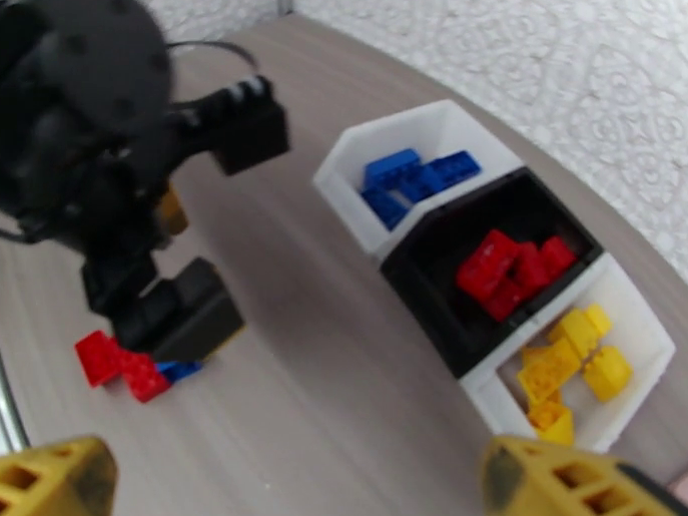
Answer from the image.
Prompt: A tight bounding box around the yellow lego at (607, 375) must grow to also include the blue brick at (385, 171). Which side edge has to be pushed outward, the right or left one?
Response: left

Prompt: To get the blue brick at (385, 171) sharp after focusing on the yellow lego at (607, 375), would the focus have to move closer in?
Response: no

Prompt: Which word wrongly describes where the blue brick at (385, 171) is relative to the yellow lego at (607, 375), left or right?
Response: right

